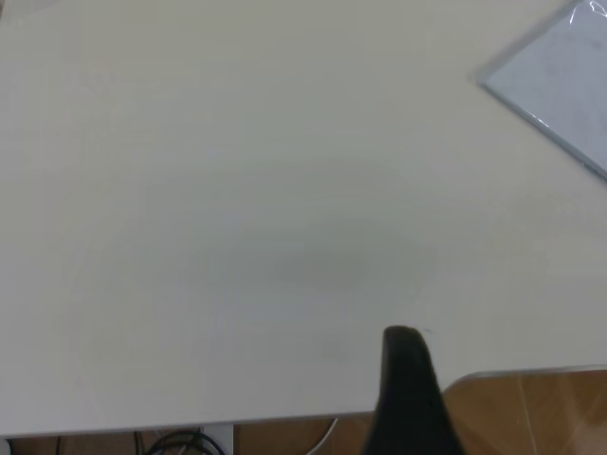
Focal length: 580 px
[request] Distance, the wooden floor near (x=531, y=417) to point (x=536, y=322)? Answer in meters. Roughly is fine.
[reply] ~0.83m
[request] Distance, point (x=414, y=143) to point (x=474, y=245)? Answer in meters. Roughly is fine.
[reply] ~0.11m
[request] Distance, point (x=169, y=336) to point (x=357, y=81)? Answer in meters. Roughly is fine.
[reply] ~0.30m
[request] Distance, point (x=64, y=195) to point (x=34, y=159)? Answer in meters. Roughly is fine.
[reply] ~0.05m
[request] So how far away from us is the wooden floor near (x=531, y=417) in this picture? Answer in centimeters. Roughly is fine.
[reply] ~120cm
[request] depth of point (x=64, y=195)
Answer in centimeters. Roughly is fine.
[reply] ~52cm
